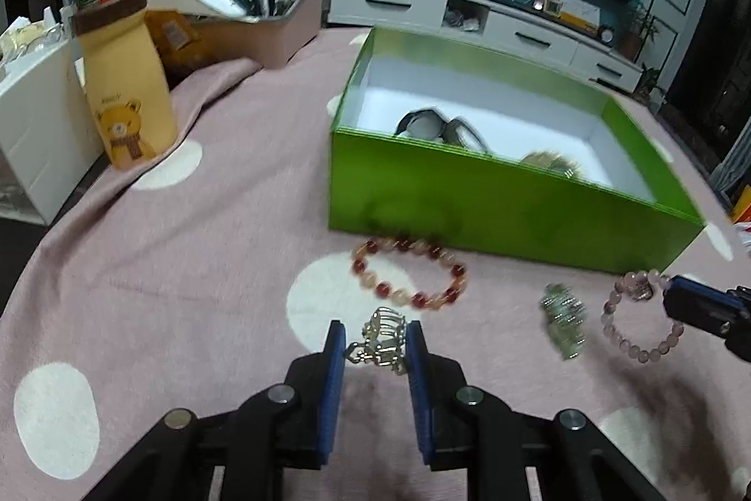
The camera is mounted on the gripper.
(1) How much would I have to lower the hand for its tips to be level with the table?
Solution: 40 mm
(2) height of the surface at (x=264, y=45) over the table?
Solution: 30 mm
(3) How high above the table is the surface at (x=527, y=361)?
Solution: 0 mm
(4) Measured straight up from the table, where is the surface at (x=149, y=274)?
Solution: 0 mm
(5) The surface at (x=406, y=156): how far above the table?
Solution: 64 mm
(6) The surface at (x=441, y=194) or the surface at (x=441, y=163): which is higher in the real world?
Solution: The surface at (x=441, y=163)
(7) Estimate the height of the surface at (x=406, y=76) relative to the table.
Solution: 21 mm
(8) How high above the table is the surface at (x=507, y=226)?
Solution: 29 mm
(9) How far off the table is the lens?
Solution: 163 mm
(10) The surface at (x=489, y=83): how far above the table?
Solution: 34 mm
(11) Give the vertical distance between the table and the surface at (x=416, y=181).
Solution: 50 mm
